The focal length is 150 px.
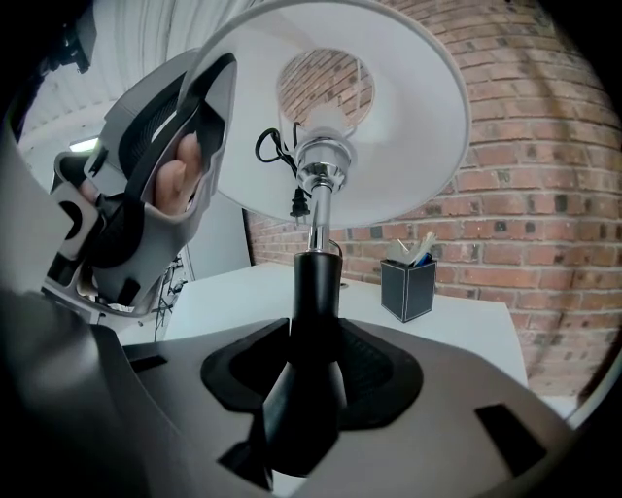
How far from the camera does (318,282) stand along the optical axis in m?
0.096

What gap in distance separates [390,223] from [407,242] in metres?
0.078

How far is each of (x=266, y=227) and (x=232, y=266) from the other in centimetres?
48.5

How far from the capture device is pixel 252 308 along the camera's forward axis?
1.353ft

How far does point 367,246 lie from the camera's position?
488 mm

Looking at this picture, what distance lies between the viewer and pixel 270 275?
72.9 cm

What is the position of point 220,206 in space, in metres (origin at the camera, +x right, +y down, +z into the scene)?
(-0.768, -0.343, 1.085)

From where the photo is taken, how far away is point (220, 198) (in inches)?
42.61

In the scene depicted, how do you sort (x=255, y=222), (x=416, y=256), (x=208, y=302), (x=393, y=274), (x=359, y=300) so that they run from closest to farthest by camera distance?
(x=416, y=256), (x=393, y=274), (x=359, y=300), (x=208, y=302), (x=255, y=222)

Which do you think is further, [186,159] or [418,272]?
[418,272]

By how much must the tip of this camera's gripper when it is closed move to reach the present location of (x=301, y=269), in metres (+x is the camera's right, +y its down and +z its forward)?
(0.000, -0.038, -0.008)

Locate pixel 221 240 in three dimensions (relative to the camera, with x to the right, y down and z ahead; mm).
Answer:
(-755, -59, 1102)

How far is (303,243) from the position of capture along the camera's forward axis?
2.464 feet

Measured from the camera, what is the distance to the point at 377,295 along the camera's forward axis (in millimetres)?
396

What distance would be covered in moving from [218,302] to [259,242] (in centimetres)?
78.0

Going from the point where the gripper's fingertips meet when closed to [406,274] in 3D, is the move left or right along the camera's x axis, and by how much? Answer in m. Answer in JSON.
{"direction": "right", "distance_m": 0.181}

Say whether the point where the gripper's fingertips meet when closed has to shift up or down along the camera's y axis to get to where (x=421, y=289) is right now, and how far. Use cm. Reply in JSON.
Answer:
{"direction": "down", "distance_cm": 3.0}

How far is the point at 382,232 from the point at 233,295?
591 mm

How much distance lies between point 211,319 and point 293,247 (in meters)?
0.554

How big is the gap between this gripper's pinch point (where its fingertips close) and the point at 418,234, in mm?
404

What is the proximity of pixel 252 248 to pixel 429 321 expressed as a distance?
140.2 centimetres

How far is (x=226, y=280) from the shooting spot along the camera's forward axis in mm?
734

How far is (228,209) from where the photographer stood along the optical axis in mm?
1138

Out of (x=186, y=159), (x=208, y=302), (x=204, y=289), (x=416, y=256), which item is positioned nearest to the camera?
(x=186, y=159)

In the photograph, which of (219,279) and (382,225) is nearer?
(382,225)

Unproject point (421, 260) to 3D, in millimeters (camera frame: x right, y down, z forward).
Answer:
(215, 24, 251)

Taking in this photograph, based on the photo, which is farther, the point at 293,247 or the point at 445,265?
the point at 293,247
